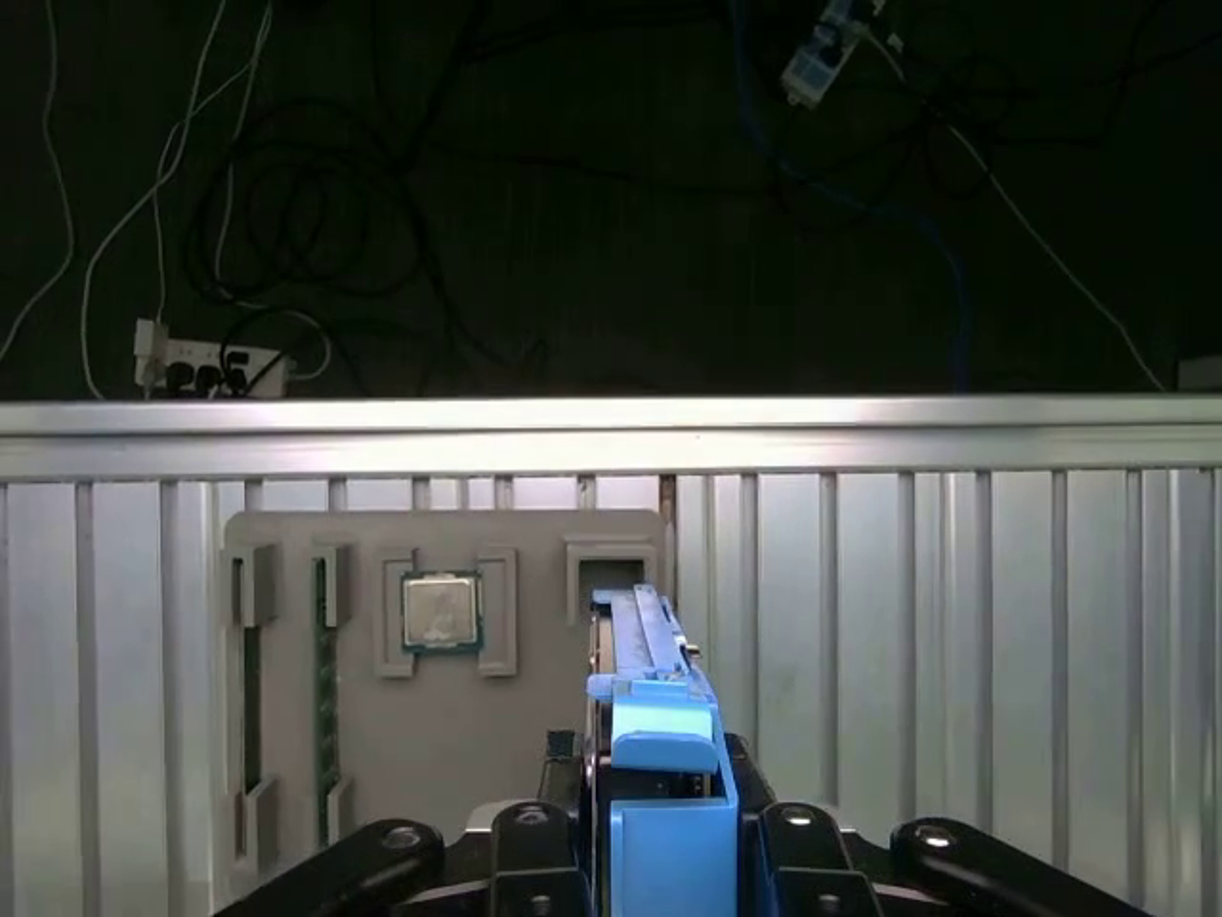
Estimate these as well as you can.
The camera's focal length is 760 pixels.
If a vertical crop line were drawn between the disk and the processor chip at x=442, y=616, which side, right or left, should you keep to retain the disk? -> right
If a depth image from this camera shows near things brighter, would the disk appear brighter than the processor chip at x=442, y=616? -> yes
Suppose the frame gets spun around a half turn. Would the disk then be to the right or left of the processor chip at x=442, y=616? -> left
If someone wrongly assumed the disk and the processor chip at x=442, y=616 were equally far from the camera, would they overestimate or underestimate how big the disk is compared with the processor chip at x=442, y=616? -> overestimate
